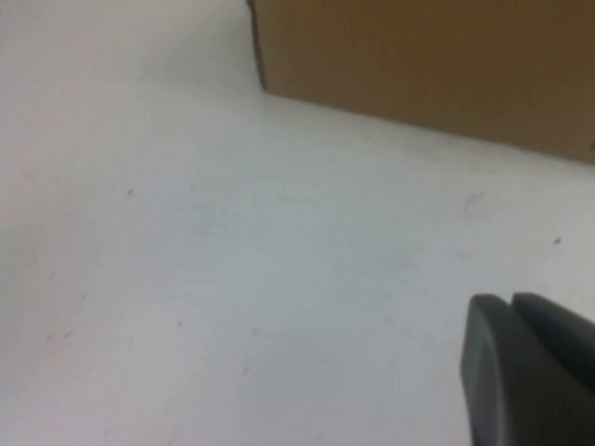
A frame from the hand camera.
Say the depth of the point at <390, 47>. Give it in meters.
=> 0.408
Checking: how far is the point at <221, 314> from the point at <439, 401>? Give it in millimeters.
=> 133
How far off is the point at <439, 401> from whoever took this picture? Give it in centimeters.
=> 28.0
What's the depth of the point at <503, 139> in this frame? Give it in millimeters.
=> 407
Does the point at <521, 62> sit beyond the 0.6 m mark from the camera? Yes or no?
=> no
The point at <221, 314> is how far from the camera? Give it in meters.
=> 0.336
